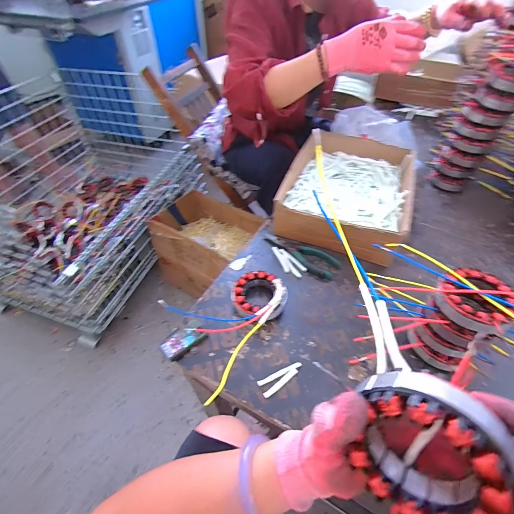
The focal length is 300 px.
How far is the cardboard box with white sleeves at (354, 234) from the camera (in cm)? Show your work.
Edge pixels: (276, 192), (411, 231)
Physical size parallel to the image plane ≈ 30.7 cm
Apparent size = √((411 - 276)² + (231 - 192)²) = 141 px
Distance = focal length · physical size / apparent size = 300 · 30.7 / 141 = 65.3 cm
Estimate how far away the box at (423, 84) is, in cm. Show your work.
Edge pixels: (378, 76), (456, 87)
Physical size parallel to the image plane ≈ 28.7 cm
Apparent size = √((456 - 378)² + (87 - 76)²) = 79 px
Distance = focal length · physical size / apparent size = 300 · 28.7 / 79 = 109.0 cm
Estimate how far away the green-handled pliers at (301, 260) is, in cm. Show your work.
Edge pixels: (267, 237), (338, 269)
Physical size parallel to the image plane ≈ 15.1 cm
Apparent size = √((338 - 267)² + (269 - 237)²) = 78 px
Distance = focal length · physical size / apparent size = 300 · 15.1 / 78 = 58.1 cm
